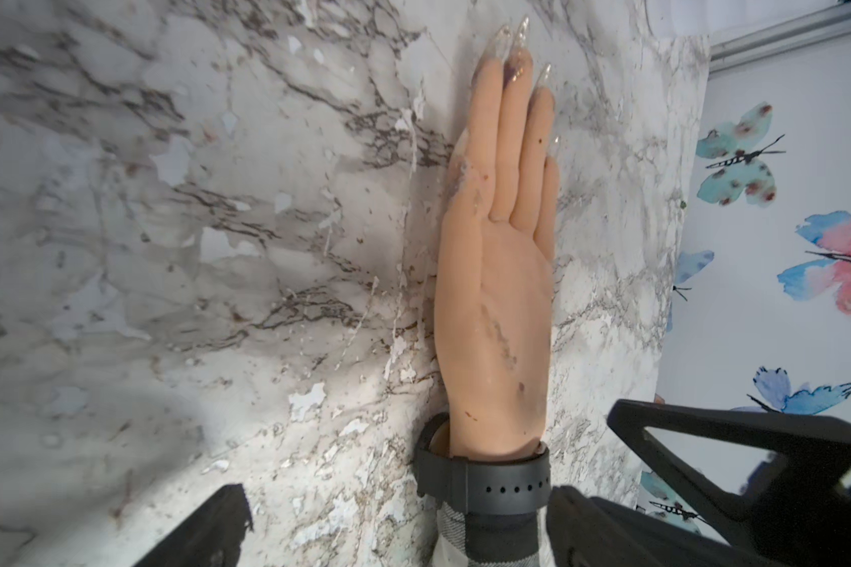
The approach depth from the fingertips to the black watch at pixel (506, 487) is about 3.9cm.
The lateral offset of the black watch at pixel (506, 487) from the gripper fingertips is 5.0cm right.
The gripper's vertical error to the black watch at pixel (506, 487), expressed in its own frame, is 4.8cm down.
